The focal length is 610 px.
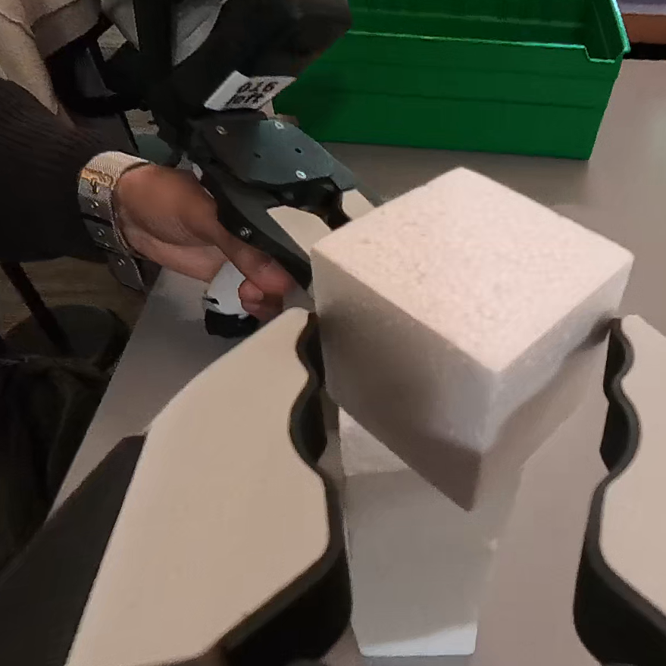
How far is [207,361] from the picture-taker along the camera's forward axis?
399 millimetres

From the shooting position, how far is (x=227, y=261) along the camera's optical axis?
0.366 meters

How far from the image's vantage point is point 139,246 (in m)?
0.381

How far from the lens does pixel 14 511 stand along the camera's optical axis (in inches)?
15.13

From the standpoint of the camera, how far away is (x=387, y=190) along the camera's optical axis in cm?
51.4

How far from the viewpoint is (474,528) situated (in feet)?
0.583

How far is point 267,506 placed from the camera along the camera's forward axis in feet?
0.271

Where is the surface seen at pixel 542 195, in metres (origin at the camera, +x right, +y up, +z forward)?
(0.180, 0.116, 0.492)

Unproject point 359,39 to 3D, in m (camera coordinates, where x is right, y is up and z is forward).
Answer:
(0.027, 0.229, 0.490)

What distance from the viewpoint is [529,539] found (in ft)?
0.936

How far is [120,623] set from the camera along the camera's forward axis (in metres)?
0.071

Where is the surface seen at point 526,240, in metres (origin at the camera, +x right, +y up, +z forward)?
(0.041, 0.019, 0.122)
